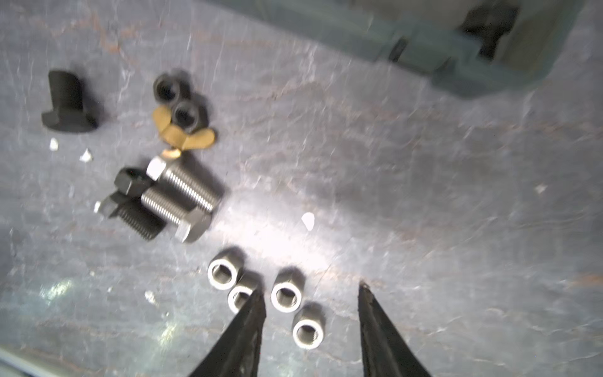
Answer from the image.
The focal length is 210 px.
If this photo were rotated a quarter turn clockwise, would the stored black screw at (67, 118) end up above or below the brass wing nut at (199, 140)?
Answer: above
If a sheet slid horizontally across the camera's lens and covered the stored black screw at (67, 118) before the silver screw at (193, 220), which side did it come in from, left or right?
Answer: left
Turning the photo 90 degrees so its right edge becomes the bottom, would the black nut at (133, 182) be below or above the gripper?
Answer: above
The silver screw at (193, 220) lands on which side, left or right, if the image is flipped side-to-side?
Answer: right
